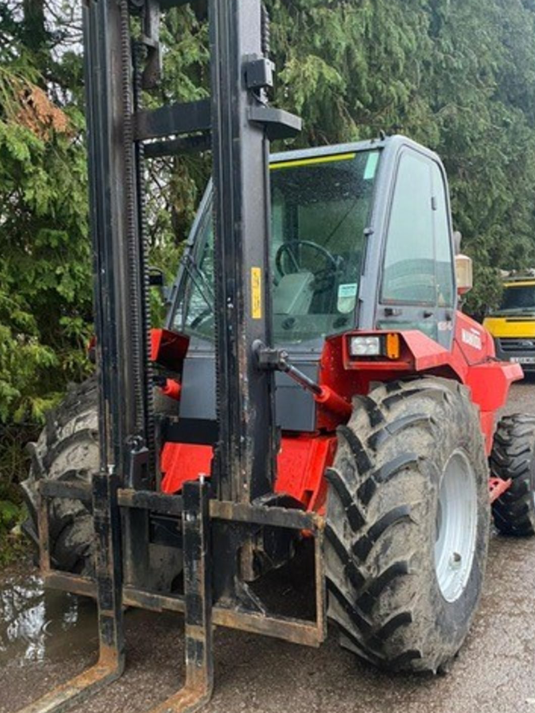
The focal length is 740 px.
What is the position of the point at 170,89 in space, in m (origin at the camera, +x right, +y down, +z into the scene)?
(-0.81, -2.23, 6.19)

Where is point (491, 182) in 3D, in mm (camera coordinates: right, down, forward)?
(3832, -2966, 12674)

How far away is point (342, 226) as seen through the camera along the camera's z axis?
13.3 ft

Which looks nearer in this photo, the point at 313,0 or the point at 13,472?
the point at 13,472

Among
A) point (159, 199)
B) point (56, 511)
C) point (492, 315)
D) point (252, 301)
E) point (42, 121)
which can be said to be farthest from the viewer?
point (492, 315)

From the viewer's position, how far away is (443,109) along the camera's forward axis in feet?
37.6

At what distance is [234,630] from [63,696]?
1.07 meters

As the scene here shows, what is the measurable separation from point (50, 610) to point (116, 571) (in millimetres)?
1366

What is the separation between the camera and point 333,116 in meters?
8.73

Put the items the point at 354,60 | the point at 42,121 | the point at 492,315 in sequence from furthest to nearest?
the point at 492,315 > the point at 354,60 > the point at 42,121

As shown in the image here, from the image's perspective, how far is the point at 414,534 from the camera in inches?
119

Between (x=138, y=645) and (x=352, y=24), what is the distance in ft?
23.1

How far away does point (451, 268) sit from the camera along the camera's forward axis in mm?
4821

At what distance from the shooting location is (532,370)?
52.2 ft

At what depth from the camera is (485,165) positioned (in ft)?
41.2

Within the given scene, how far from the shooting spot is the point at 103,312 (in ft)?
10.9

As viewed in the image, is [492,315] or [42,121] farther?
[492,315]

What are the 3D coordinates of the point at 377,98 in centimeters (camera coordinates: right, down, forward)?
(139, -327, 939)

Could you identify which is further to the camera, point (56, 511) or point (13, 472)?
point (13, 472)

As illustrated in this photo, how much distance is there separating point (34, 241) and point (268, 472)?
11.2 ft

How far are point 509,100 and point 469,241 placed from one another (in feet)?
15.1

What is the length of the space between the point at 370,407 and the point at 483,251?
11.8m

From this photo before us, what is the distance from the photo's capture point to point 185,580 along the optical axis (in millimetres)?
3102
